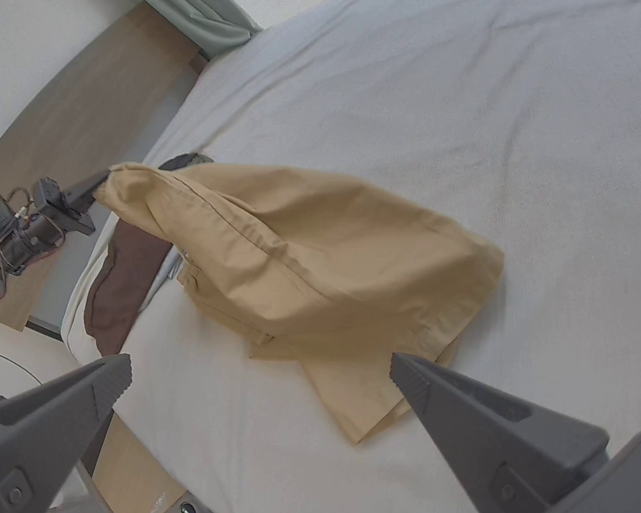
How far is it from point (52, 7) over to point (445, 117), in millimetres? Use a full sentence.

Going straight from point (52, 7) to point (445, 117) covers 1471 millimeters.

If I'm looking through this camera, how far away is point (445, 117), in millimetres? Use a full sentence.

From where the picture was taken, point (445, 117) is about 347 millimeters away.

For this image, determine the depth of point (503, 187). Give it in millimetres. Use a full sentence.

Looking through the camera, point (503, 187) is about 274 millimeters away.

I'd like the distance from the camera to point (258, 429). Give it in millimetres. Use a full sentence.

Point (258, 429) is at a depth of 287 millimeters.

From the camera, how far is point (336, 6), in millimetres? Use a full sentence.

The estimated depth of point (336, 6) from the camera is 730 millimeters.

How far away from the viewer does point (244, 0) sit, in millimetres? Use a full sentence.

Seen from the camera, point (244, 0) lies at a depth of 926 millimeters.

